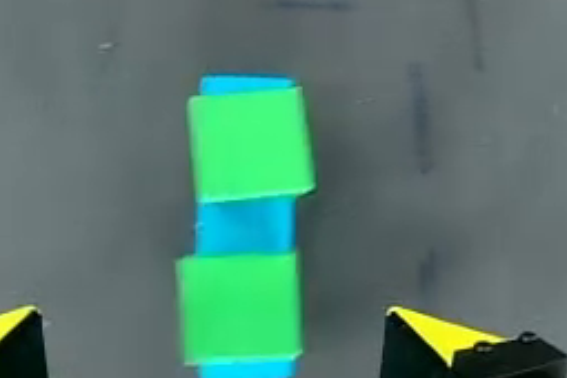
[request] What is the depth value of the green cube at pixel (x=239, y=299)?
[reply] The depth is 0.121 metres.
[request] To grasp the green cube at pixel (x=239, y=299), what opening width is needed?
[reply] Close to 0.032 metres.
